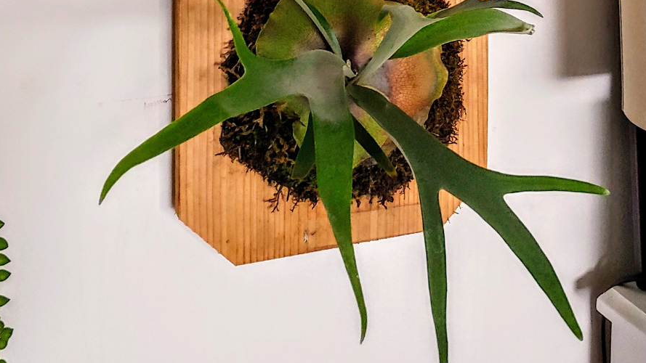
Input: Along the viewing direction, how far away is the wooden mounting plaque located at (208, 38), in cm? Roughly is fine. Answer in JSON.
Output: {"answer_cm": 101}
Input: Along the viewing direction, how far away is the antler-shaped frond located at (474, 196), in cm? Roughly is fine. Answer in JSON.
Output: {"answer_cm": 89}
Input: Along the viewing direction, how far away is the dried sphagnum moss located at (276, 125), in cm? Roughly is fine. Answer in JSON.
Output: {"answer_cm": 102}
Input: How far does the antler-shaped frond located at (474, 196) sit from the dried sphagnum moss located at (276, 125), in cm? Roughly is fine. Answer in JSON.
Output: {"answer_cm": 20}
